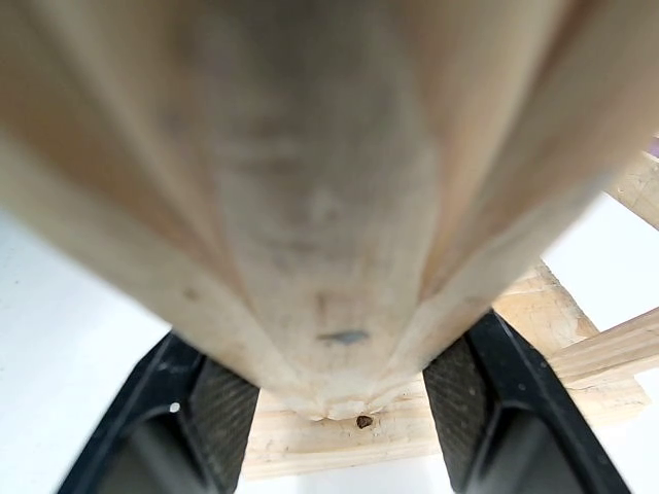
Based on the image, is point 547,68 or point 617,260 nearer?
point 547,68

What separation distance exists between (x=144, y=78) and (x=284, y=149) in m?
0.018

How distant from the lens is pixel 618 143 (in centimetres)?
4.6

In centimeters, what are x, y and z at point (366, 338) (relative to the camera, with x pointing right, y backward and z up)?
(0.6, -6.2, -1.6)

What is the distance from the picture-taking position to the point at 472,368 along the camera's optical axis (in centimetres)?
6.1

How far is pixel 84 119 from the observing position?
0.129 feet

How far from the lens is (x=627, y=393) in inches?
7.14

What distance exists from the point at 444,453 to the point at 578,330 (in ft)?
0.574

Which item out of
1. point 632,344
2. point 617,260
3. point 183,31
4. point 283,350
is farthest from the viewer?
point 617,260

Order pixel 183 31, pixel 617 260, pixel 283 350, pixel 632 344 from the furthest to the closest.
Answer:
pixel 617 260 > pixel 632 344 > pixel 283 350 > pixel 183 31

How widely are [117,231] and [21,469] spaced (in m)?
0.202

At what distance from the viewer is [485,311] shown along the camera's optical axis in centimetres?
6.5

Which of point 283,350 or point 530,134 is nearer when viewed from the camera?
point 530,134

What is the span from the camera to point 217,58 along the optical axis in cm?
3.5

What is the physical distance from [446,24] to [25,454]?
251 mm

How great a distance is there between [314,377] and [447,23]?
2.59 inches

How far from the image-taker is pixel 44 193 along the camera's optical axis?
0.042 m

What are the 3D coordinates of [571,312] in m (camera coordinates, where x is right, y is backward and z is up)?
(0.154, -0.204, -0.036)

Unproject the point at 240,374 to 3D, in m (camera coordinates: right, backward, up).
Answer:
(-0.021, -0.068, -0.025)

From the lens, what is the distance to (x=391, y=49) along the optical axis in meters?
0.034

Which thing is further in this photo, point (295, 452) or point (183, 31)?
point (295, 452)

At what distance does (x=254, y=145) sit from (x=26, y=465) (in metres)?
0.224

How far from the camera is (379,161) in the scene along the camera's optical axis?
0.042m
